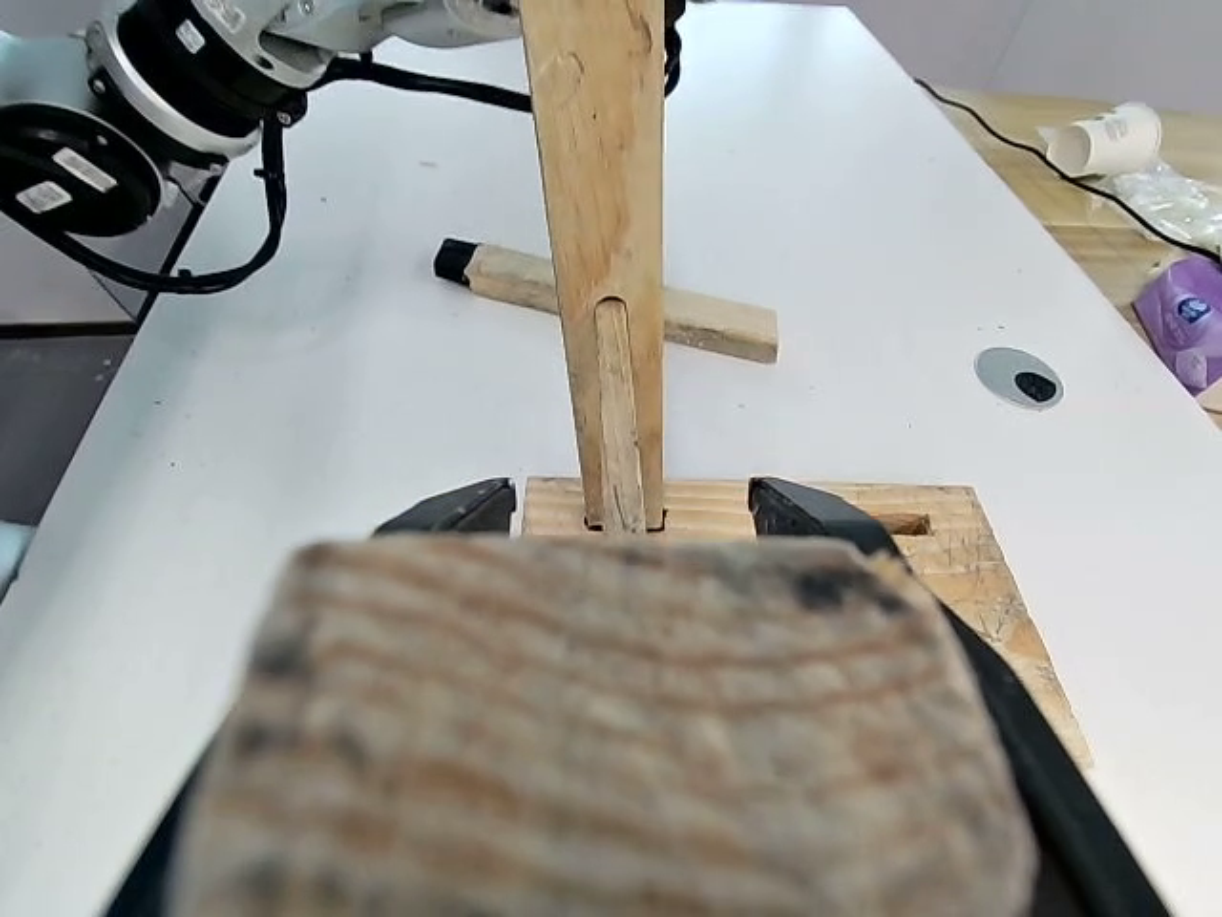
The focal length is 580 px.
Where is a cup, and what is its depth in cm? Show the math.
Location: (1117, 142)
Edge pixels: (1050, 149), (1161, 133)
Span in pixels = sqrt((1161 - 1050)^2 + (149 - 133)^2) = 112 px
Physical span ≈ 11.6 cm
Distance from the camera = focal length * physical span / span in pixels = 580 * 11.6 / 112 = 60.1 cm
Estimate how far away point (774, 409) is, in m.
0.36
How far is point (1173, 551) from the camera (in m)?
0.32
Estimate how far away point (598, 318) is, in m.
0.14
